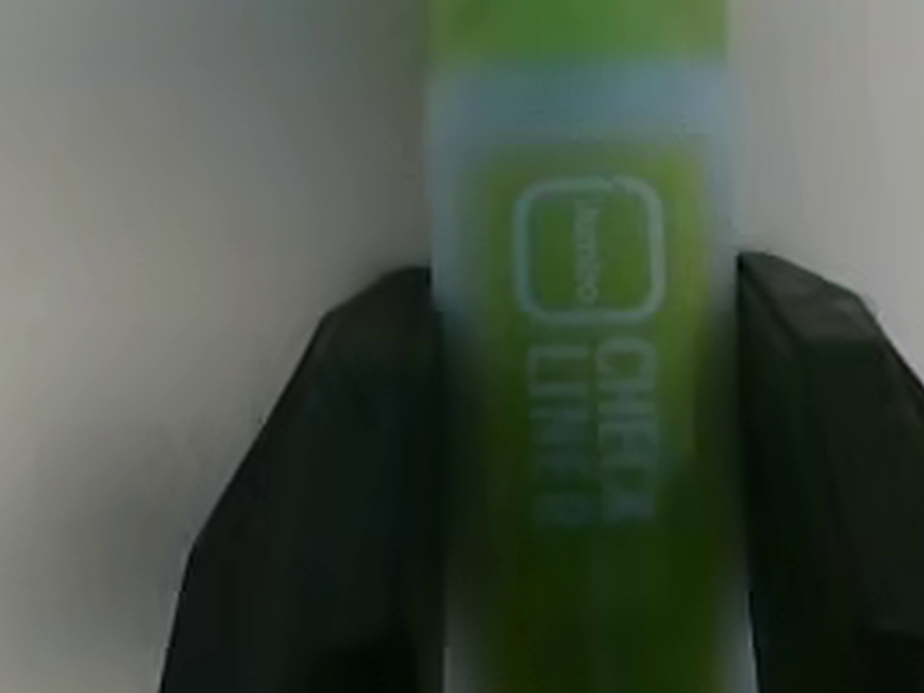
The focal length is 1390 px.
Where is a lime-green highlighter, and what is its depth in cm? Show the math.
Location: (582, 239)
Edges: (435, 275), (733, 265)
Size in pixels = sqrt((733 - 435)^2 + (275 - 265)^2) = 298 px
Real size ≈ 2.3 cm
Depth = focal length * real size / size in pixels = 1390 * 2.3 / 298 = 10.7 cm
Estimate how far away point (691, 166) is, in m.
0.107
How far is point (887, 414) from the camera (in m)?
0.093
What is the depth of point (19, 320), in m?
0.116
